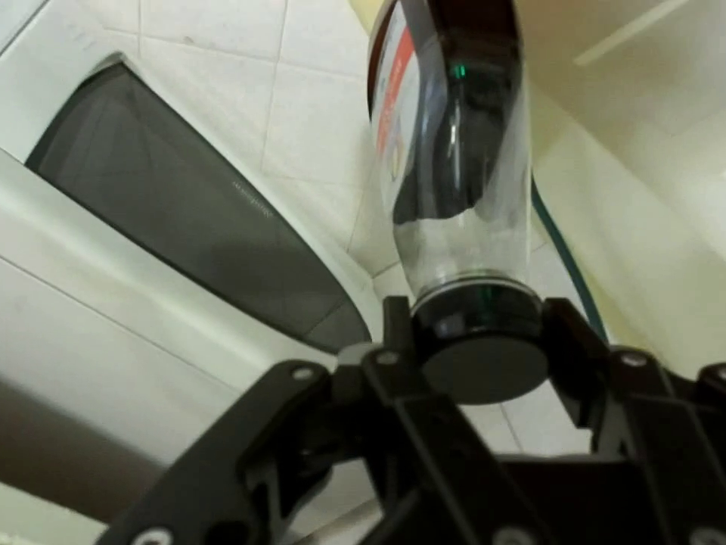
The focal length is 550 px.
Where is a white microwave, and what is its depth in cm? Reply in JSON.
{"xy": [111, 271], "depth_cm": 28.4}
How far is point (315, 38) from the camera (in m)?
0.464
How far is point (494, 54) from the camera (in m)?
0.175
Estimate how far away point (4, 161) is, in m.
0.237
